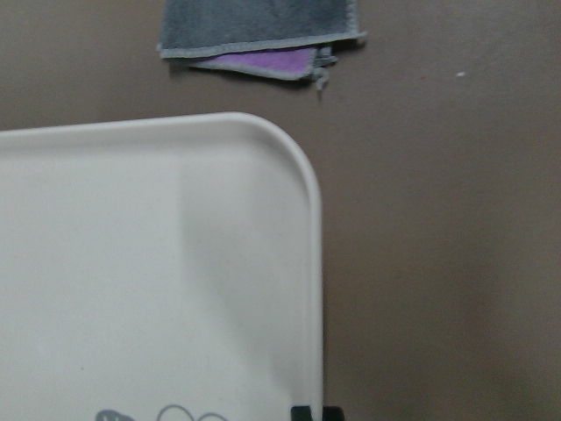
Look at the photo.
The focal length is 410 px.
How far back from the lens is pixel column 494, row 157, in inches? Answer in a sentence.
Along the camera's viewing axis, pixel column 494, row 157 is 9.0 in out.
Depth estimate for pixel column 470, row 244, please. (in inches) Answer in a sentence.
In this image, the depth of pixel column 470, row 244 is roughly 9.2 in.
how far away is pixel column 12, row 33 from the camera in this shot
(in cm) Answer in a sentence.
The distance from the camera to pixel column 12, row 33 is 33.5 cm.
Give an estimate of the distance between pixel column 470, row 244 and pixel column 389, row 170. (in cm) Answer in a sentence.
Taking depth into account, pixel column 470, row 244 and pixel column 389, row 170 are 6.3 cm apart.
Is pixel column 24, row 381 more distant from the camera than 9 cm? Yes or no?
yes
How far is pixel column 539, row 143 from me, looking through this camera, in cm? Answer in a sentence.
Along the camera's viewing axis, pixel column 539, row 143 is 22.0 cm out.
